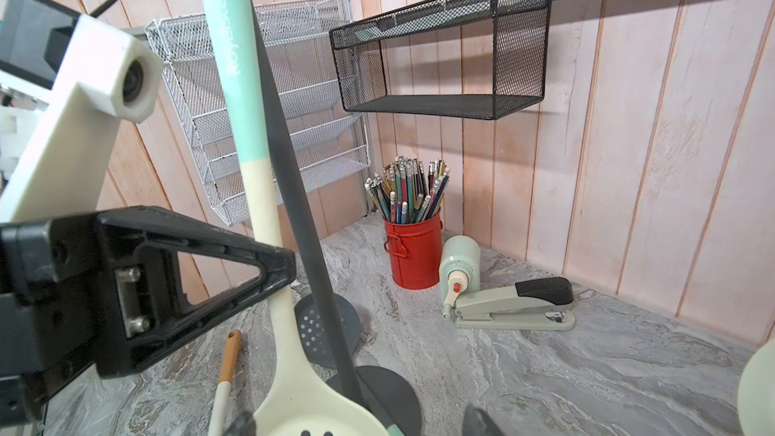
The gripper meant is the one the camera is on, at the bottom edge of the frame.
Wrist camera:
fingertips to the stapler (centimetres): 41.2
